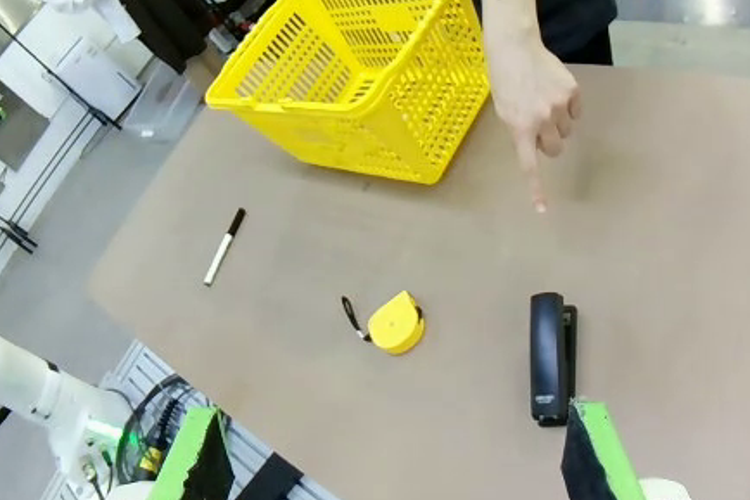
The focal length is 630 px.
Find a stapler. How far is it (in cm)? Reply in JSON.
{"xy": [550, 355], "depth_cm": 52.6}
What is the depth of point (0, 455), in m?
2.794
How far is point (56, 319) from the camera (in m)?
3.122
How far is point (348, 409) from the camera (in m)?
0.666
